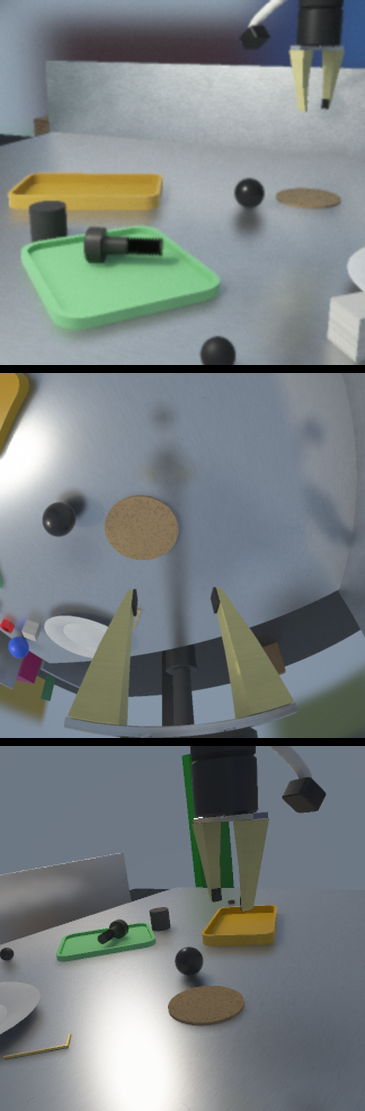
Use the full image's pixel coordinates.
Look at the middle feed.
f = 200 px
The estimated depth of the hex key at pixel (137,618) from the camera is 0.364m.
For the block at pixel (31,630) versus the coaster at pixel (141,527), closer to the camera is the coaster.
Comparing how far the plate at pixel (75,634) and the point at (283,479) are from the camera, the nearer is the point at (283,479).
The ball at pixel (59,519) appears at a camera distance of 0.190m.
